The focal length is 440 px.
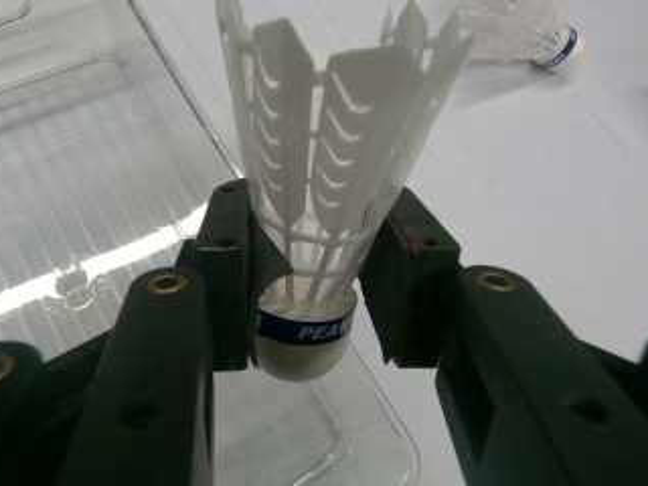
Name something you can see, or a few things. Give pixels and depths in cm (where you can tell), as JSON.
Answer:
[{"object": "tray", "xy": [9, 203], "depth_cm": 20.4}, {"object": "held shuttlecock", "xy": [312, 252]}]

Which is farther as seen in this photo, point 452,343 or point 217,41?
point 217,41

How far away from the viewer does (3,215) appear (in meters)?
0.20

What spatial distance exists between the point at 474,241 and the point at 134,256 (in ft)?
0.59

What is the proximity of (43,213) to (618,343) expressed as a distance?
1.008ft

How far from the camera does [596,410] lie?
57 millimetres

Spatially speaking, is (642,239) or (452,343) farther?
(642,239)

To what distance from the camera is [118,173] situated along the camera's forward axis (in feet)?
0.72

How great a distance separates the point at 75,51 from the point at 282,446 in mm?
240

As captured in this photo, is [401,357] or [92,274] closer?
[401,357]

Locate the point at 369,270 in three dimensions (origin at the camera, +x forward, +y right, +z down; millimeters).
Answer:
(106, 11, 6)

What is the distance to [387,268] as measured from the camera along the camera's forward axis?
0.09 meters

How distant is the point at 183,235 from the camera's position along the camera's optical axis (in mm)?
218

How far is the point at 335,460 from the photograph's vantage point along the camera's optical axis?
0.20 meters

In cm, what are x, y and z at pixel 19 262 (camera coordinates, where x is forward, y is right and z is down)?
(19.6, -14.5, 0.9)

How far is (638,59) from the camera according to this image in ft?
1.08

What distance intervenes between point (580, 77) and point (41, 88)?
33.9 centimetres

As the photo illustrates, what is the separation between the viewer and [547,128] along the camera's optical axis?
291 mm
